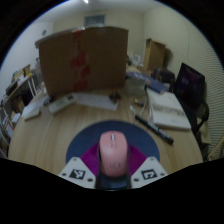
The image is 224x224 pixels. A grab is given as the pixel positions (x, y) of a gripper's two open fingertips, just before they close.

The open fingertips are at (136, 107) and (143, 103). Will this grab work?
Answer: No

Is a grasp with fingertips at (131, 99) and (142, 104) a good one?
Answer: No

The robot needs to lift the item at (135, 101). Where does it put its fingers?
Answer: [[133, 100], [147, 107]]

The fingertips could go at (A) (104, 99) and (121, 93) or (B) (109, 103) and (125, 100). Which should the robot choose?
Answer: A

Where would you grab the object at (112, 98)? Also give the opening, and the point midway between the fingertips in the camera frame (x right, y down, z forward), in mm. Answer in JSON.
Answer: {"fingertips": [[107, 99], [122, 97]], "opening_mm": 67, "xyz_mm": [13, -56, 358]}

